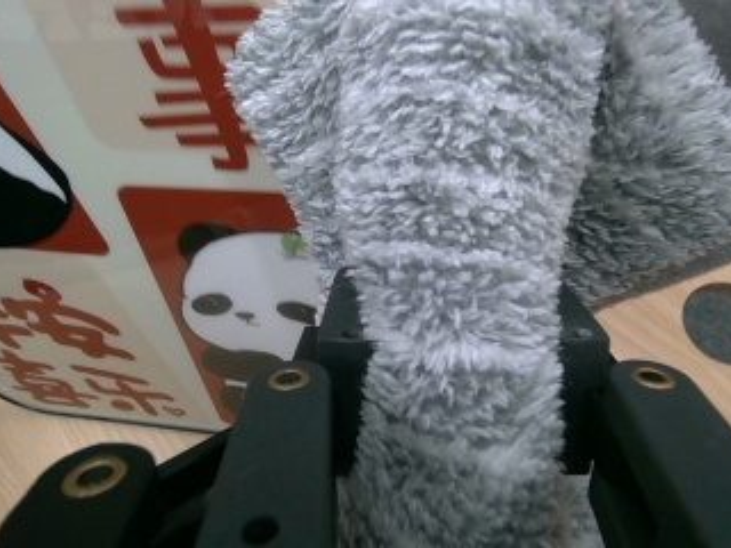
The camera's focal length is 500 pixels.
### How long would a straight line from the surface at 489,46 to the cloth at pixel 467,263 be?
approximately 3.1 cm

### By what amount is the surface at 295,179 deeper than the surface at 489,46?
approximately 2.5 cm

### How far are the surface at 476,403 and the surface at 519,387 from each other?
approximately 0.7 cm

### how far is the surface at 69,377 from the surface at 295,179 in real life
approximately 23.4 cm

### Camera-wise, the cloth at pixel 467,263 or the surface at 62,423, which is closer?
the cloth at pixel 467,263

### If I'm looking through this camera, how far away is the surface at 229,288?
approximately 18.1 cm

### How far is the surface at 229,288 away from the surface at 62,423?
approximately 21.0 cm

### What's the distance to the surface at 519,387 from the camera position?
approximately 6.9 cm

